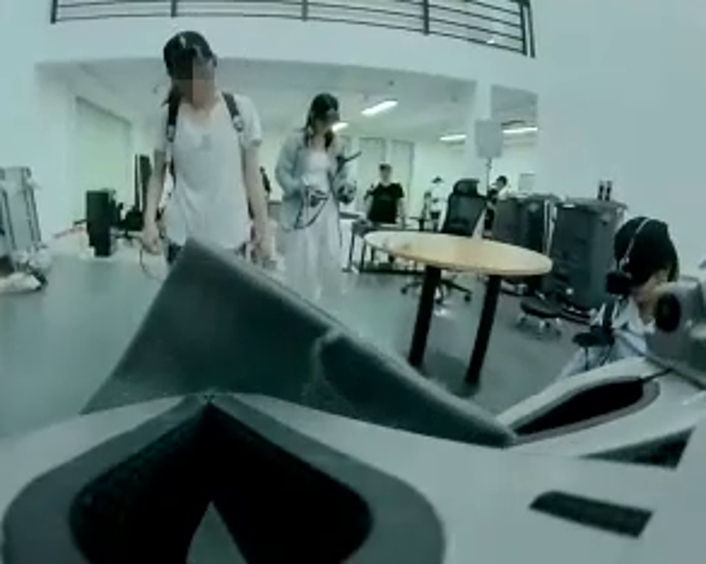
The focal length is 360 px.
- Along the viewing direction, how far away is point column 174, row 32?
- 297.4 cm.
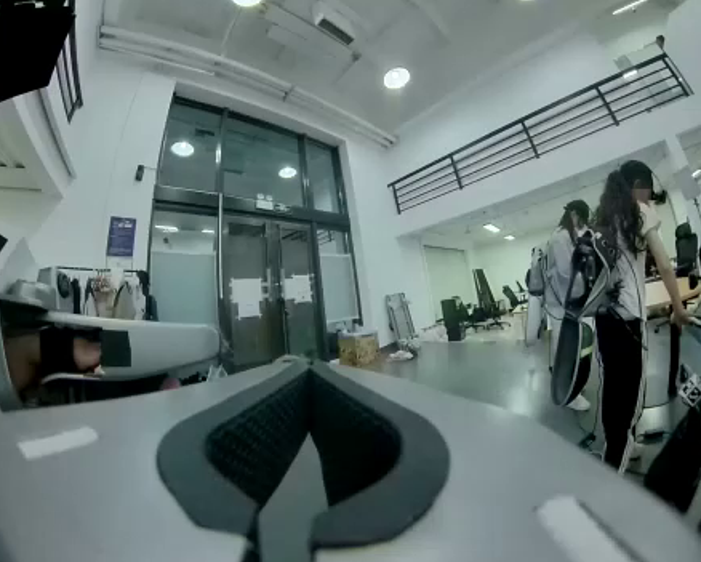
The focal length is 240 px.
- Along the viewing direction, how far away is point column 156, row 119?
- 215.4 cm.
